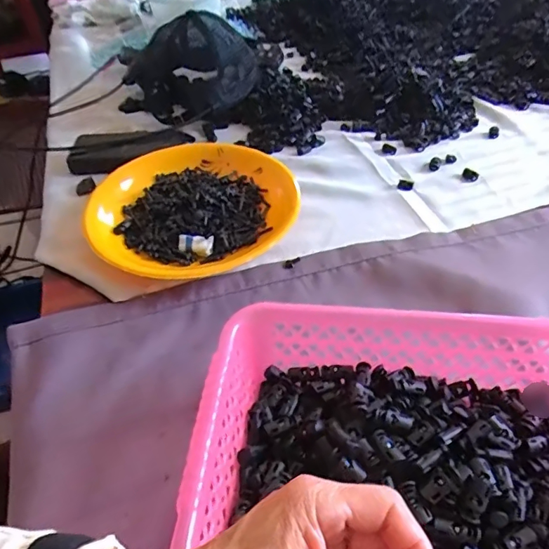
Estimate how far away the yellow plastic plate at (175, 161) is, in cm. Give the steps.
Edges: (85, 233), (300, 189)
Actual span ≈ 26.8 cm
Span in pixels = √((300 - 85)² + (233 - 189)²) = 219 px
Focal length ≈ 480 px
Depth = focal length · actual span / span in pixels = 480 · 26.8 / 219 = 58.7 cm
